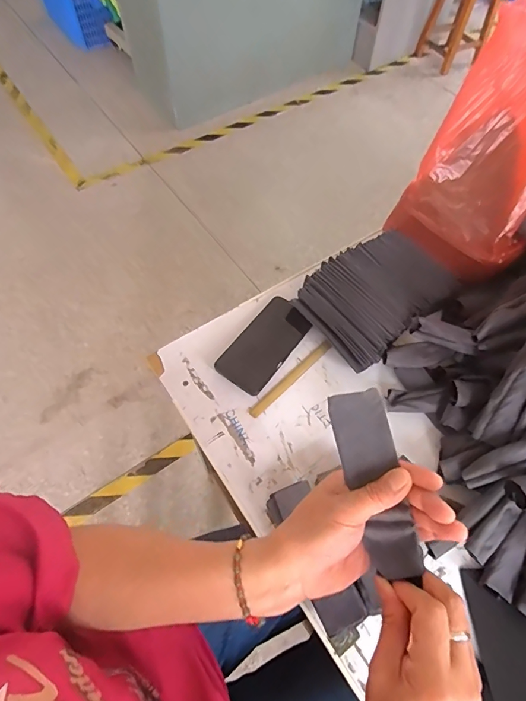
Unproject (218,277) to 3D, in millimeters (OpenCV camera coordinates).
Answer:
(-199, -328, 1841)

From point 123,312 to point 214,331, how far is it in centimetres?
113.0

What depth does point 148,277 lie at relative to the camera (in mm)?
1719

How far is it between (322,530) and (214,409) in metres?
0.300

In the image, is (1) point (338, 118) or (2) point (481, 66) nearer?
(2) point (481, 66)

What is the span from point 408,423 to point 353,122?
208.8 cm

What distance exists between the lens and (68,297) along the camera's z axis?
1.660 metres

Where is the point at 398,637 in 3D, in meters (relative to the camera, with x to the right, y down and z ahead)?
(0.093, 0.198, 0.281)

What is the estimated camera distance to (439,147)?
23.07 inches

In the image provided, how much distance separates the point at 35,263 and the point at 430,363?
175.5cm

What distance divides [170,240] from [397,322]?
139.8cm

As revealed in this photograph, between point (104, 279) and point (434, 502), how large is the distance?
168.5 centimetres

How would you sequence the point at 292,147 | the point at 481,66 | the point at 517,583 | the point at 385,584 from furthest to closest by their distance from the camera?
the point at 292,147
the point at 481,66
the point at 517,583
the point at 385,584

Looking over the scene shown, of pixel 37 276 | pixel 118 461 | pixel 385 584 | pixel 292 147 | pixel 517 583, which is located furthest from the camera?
pixel 292 147

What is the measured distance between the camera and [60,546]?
0.320m

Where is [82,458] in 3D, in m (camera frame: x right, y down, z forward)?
(-0.582, 0.348, 1.318)

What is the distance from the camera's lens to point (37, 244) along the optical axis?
182.2 centimetres

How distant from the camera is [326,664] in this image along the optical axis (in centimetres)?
49.2

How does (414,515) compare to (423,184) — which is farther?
(423,184)

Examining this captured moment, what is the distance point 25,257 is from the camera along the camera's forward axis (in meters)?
1.786

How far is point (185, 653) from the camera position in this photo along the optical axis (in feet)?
1.322

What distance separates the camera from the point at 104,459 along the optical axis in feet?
4.315

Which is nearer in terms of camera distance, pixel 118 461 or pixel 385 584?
pixel 385 584
